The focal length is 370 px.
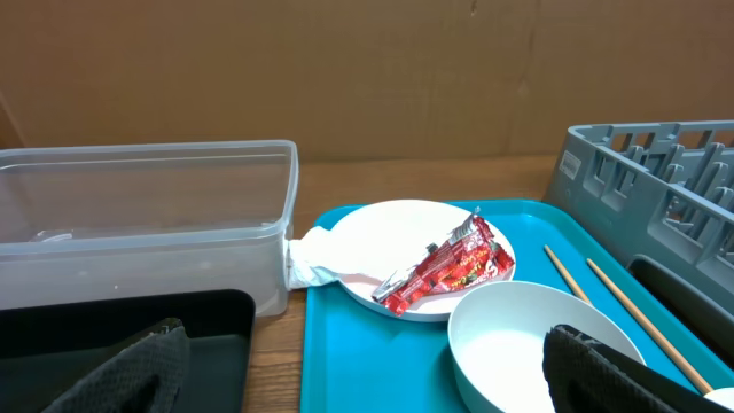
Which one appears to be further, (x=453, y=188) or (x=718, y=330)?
(x=453, y=188)

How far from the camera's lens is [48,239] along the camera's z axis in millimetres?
412

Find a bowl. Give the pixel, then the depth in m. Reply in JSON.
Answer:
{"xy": [517, 343], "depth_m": 0.285}

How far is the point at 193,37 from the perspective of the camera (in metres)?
0.518

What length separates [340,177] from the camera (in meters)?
0.569

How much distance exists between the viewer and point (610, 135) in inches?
18.64

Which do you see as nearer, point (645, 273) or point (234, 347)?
point (234, 347)

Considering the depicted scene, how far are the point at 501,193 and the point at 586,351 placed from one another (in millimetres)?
475

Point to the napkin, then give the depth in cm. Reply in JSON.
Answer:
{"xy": [315, 258], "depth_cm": 32.5}

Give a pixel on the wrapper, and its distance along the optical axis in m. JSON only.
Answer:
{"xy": [446, 266], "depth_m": 0.338}

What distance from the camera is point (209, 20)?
50.8 cm

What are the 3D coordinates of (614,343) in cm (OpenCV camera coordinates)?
(16.6, 9.2, 25.0)

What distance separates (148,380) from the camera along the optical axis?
0.258ft

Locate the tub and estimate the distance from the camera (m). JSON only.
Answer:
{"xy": [150, 218], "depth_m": 0.435}

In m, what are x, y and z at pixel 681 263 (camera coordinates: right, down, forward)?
(0.267, 0.047, 0.315)

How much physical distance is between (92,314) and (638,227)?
0.476 m

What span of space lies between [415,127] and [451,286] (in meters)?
0.341

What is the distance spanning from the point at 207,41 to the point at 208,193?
239 millimetres

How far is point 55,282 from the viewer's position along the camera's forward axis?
260mm

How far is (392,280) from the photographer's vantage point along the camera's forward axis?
0.312 m

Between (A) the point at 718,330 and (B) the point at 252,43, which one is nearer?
(A) the point at 718,330
